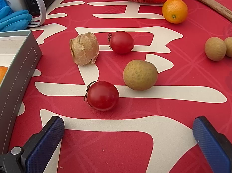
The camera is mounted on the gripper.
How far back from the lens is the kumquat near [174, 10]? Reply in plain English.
From the viewpoint of this photo, the kumquat near [174, 10] is 16.3 centimetres away.

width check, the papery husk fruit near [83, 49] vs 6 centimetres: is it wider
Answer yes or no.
No

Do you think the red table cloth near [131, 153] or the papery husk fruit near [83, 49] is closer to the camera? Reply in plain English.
In the comparison between the red table cloth near [131, 153] and the papery husk fruit near [83, 49], the closer to the camera is the red table cloth.

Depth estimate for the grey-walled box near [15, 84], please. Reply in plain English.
The grey-walled box near [15, 84] is at a depth of 10.8 centimetres.

